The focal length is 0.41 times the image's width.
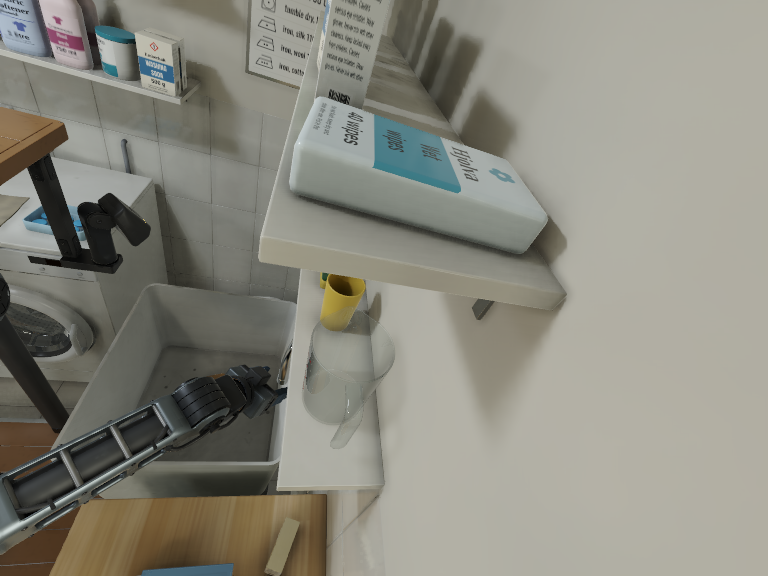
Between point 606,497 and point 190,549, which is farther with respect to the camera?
point 190,549

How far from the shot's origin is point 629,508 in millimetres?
172

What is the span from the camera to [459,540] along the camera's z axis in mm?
301

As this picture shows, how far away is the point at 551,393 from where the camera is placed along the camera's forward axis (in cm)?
23.0

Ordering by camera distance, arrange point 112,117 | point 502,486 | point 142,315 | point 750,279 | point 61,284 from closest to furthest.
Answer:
point 750,279 → point 502,486 → point 142,315 → point 61,284 → point 112,117

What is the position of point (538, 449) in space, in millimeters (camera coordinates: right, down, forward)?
(107, 112, 233)

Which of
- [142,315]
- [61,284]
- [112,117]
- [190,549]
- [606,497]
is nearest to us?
[606,497]

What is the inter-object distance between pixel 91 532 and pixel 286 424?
52.6cm

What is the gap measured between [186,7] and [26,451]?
170.4cm

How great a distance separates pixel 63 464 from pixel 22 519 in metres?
0.056

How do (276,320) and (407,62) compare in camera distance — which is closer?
(407,62)

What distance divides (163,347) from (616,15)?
1.500m

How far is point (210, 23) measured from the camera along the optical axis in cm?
117.9

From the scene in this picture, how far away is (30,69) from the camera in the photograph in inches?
47.86

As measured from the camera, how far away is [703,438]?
14.8 cm

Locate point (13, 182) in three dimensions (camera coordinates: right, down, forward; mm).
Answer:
(-1357, -386, 1232)

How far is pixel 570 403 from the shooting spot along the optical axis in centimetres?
21.5

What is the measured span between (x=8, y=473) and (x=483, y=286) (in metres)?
0.536

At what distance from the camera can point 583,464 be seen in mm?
200

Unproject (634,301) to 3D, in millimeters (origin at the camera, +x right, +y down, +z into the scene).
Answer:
(139, 7, 186)

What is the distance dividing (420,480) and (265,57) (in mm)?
1472

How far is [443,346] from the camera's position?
38.5 cm

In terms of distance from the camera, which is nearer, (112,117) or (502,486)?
(502,486)
